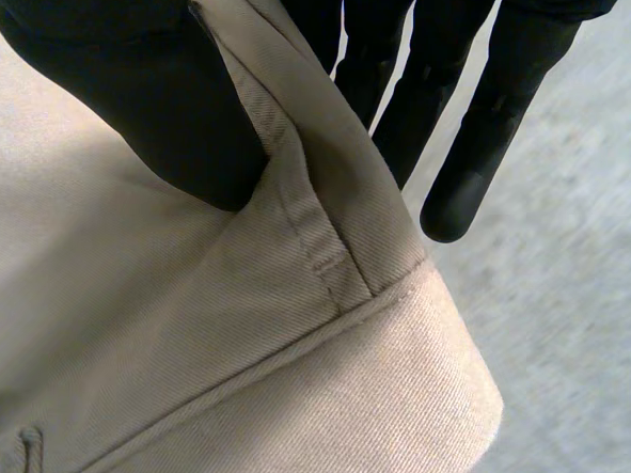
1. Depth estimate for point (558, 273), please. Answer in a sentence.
Point (558, 273) has a depth from the camera of 57.6 centimeters.
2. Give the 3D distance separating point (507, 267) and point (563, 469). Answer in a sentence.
The straight-line distance between point (507, 267) and point (563, 469) is 27.1 centimeters.
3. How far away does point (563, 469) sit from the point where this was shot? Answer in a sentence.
The depth of point (563, 469) is 55.2 centimeters.
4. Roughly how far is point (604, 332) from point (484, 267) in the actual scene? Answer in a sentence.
The straight-line distance between point (604, 332) and point (484, 267) is 17.0 centimeters.
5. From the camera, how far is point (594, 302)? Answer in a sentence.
Point (594, 302) sits 55.7 centimeters from the camera.
